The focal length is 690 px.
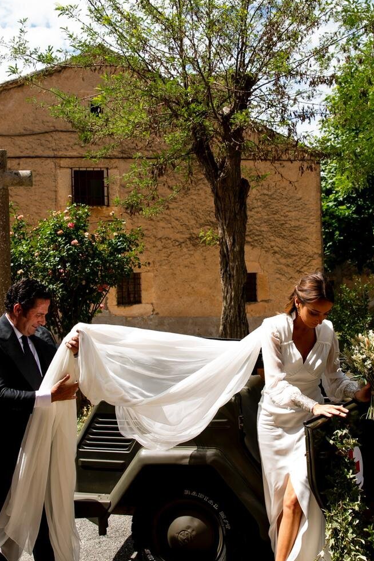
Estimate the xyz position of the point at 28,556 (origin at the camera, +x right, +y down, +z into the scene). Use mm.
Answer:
(-1178, 2063, 5226)

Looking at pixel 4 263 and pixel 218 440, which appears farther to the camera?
pixel 4 263

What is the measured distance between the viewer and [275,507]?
12.8 feet

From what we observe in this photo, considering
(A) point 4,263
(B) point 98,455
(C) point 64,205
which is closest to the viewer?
(B) point 98,455

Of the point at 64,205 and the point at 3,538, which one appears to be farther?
the point at 64,205

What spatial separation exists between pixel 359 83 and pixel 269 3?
2.19m

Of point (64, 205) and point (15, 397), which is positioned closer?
point (15, 397)

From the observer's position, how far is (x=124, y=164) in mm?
18143

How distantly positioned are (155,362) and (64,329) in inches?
249

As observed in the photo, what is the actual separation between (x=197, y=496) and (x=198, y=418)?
477 millimetres

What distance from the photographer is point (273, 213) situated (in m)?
18.5

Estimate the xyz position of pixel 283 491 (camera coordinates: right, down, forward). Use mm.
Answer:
(545, 1192, 3886)

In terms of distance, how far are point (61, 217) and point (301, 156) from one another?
550 centimetres

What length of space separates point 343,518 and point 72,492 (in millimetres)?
1625

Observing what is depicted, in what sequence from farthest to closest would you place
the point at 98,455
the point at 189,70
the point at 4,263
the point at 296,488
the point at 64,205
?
1. the point at 64,205
2. the point at 189,70
3. the point at 4,263
4. the point at 98,455
5. the point at 296,488

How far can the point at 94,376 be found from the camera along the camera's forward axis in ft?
14.0

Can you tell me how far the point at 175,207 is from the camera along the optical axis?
18.2 metres

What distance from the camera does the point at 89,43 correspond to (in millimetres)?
10744

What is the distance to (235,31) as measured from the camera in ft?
34.4

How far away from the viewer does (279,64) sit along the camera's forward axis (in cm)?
1026

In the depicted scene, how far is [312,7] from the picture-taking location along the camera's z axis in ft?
34.9

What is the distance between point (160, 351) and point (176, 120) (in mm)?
6780

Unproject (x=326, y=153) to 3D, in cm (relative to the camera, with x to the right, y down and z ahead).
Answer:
(273, -248, 1337)
